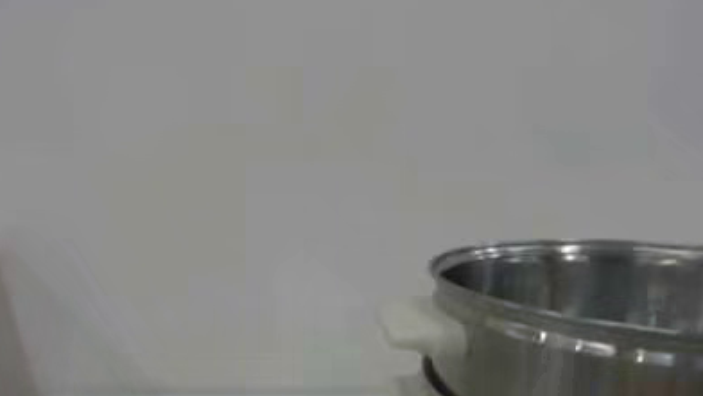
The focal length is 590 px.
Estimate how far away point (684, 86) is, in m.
0.64
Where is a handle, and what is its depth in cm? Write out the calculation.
Location: (420, 330)
Edge pixels: (382, 327), (463, 327)
Size in the image = 463 - 382 = 81 px
True size ≈ 4.7 cm
Depth = focal length * true size / size in the image = 590 * 4.7 / 81 = 34.2 cm
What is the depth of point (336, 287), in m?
0.70
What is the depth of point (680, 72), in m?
0.63
